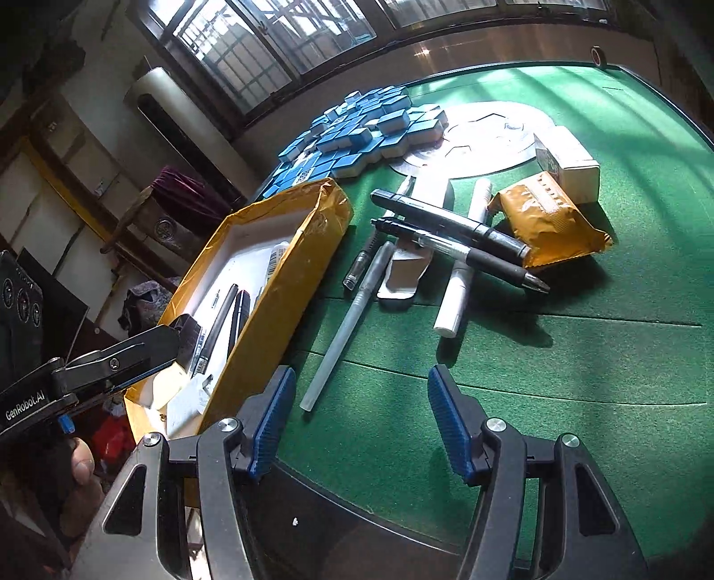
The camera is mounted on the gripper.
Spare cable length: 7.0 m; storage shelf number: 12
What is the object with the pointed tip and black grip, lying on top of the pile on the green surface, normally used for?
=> It is normally used for writing.
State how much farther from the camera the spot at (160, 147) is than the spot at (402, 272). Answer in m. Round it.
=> Something like 1.02 metres.
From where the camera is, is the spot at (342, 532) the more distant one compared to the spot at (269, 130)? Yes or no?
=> no
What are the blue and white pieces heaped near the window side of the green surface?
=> They are mahjong-style tiles with blue backs.
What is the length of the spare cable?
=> The spare cable is 7.0 m long.
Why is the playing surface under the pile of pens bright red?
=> It isn't red; it's green.
